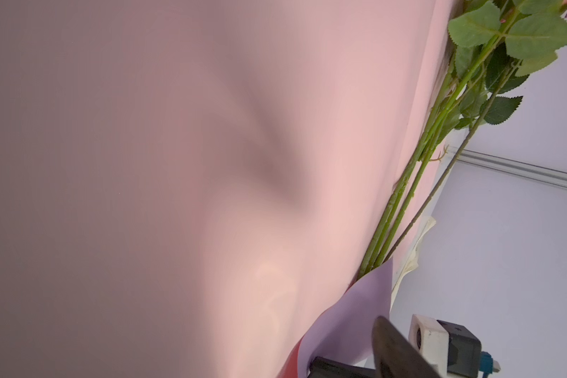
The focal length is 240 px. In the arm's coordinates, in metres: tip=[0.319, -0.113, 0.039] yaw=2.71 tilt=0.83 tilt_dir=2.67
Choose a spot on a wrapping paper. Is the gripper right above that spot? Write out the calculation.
Wrapping paper: at (124, 269)
Spot straight below the gripper: (238, 289)
Error right in the picture ~ -0.037 m
Error up in the picture ~ 0.039 m
Picture right, in the arm's axes = (cos(yaw), sin(yaw)) = (cos(2.71), sin(2.71)) = (-0.908, 0.418)
Picture up, in the arm's axes = (-sin(yaw), cos(yaw)) = (-0.418, -0.908)
Move = error right * picture right + error up * picture up = -0.037 * (-0.908, 0.418) + 0.039 * (-0.418, -0.908) = (0.017, -0.051) m
Goal = tip + move = (0.319, -0.113) + (0.017, -0.051) = (0.336, -0.164) m
Distance to move = sqrt(0.017**2 + (-0.051)**2) = 0.054 m
Lined up (within 0.02 m)? 0.054 >= 0.02, so no
